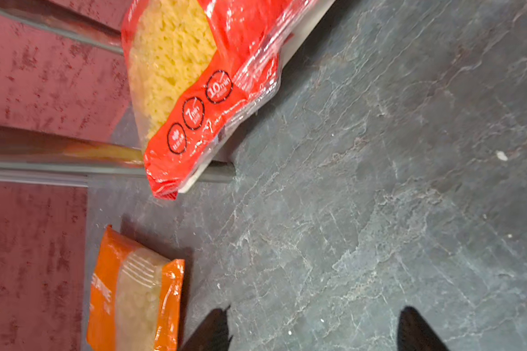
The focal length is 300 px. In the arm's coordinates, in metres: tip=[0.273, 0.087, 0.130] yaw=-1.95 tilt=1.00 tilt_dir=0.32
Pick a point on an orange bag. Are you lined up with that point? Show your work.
Orange bag: pixel (135, 297)
Spot straight below the gripper: (448, 281)
Error right in the picture ≈ -0.371 m
Error up in the picture ≈ -0.048 m
Picture right, in the arm's axes = (cos(yaw), sin(yaw)) = (cos(-1.95), sin(-1.95)) = (-0.370, -0.929)
Picture up, in the arm's axes = (-sin(yaw), cos(yaw)) = (0.929, -0.370)
Move = error right * picture right + error up * picture up = -0.371 * (-0.370, -0.929) + (-0.048) * (0.929, -0.370) = (0.093, 0.362) m
Target = tip + move = (0.273, 0.087) + (0.093, 0.362) = (0.366, 0.449) m
Length of the move = sqrt(0.093^2 + 0.362^2) = 0.374 m
Lined up (within 0.02 m)? 0.374 >= 0.02, so no
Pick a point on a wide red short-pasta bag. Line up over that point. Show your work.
Wide red short-pasta bag: pixel (221, 2)
Spot straight below the gripper: (448, 281)
Error right in the picture ≈ -0.051 m
Error up in the picture ≈ 0.135 m
Picture right, in the arm's axes = (cos(yaw), sin(yaw)) = (cos(-1.95), sin(-1.95)) = (-0.370, -0.929)
Picture up, in the arm's axes = (-sin(yaw), cos(yaw)) = (0.929, -0.370)
Move = error right * picture right + error up * picture up = -0.051 * (-0.370, -0.929) + 0.135 * (0.929, -0.370) = (0.144, -0.003) m
Target = tip + move = (0.273, 0.087) + (0.144, -0.003) = (0.417, 0.084) m
Length of the move = sqrt(0.144^2 + (-0.003)^2) = 0.144 m
Lined up to begin with (within 0.02 m)? 0.144 >= 0.02, so no
